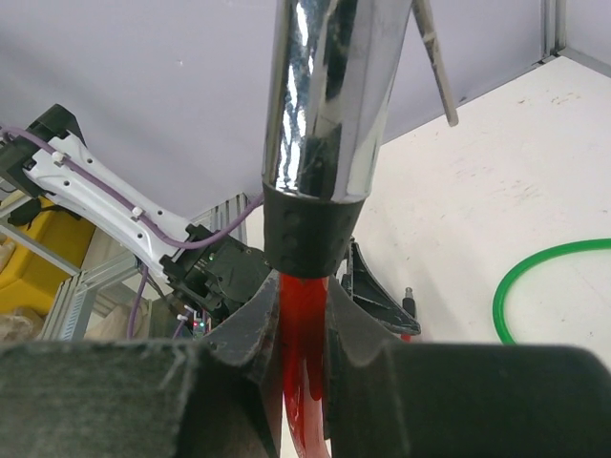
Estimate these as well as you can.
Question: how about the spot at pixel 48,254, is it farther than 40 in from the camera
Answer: Yes.

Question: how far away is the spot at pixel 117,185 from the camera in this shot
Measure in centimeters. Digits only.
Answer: 42.2

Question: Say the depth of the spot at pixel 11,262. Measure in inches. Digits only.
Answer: 91.8

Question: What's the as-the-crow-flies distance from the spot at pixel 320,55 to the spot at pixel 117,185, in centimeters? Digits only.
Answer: 42.0

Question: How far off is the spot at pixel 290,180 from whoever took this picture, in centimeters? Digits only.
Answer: 7.4

